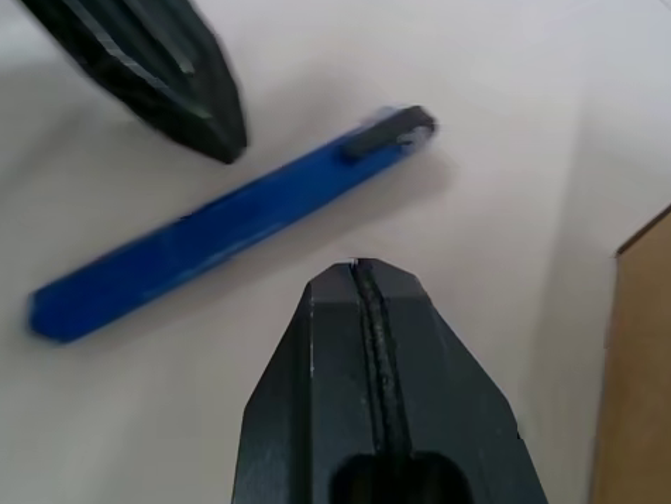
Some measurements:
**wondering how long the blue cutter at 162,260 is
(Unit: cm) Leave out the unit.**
13.2

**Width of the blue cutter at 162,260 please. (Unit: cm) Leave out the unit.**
1.5

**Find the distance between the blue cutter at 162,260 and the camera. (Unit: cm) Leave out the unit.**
14.0

